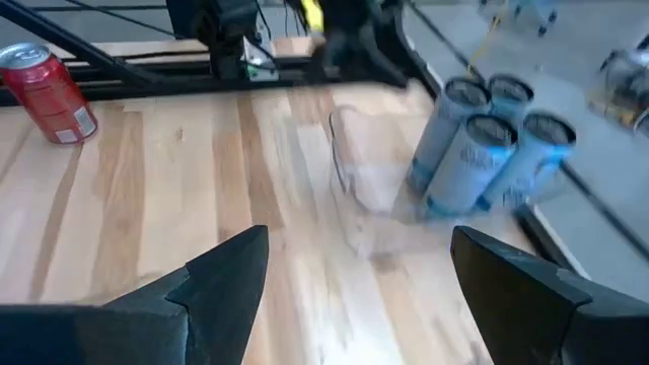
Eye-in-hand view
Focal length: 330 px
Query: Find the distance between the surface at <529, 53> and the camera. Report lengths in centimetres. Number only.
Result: 263.2
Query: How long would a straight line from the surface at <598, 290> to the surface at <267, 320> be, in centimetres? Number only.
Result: 33.2
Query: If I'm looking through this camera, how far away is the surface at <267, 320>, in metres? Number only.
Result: 0.348
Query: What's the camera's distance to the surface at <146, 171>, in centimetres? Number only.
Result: 45.6
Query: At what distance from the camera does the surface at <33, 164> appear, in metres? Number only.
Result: 0.443
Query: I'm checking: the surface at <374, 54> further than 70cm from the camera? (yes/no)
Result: No.
